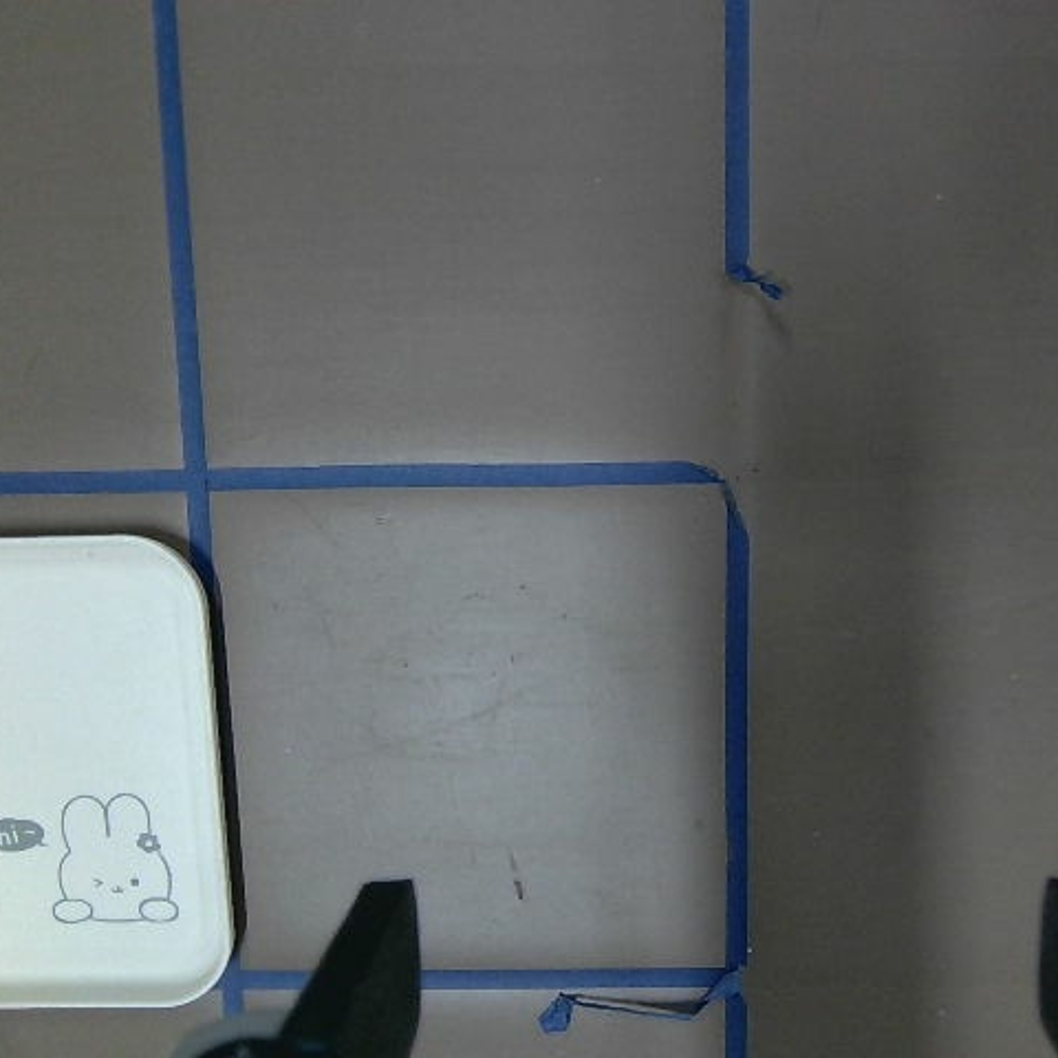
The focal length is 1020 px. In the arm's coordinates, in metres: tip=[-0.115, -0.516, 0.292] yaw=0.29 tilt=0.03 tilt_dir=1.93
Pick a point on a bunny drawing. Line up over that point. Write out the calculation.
Bunny drawing: pixel (113, 871)
Where the gripper would land: (694, 604)
Offset right in the picture ≈ -0.275 m
Offset up in the picture ≈ -0.120 m
Picture right, in the arm's axes = (cos(yaw), sin(yaw)) = (cos(0.29), sin(0.29)) = (0.958, 0.286)
Picture up, in the arm's axes = (-sin(yaw), cos(yaw)) = (-0.286, 0.958)
Move = offset right × picture right + offset up × picture up = -0.275 × (0.958, 0.286) + (-0.120) × (-0.286, 0.958) = (-0.229, -0.194) m
Target = tip + move = (-0.115, -0.516) + (-0.229, -0.194) = (-0.344, -0.710) m
Distance to move = √((-0.229)² + (-0.194)²) = 0.300 m
Already lined up (within 0.02 m)? 0.300 ≥ 0.02, so no
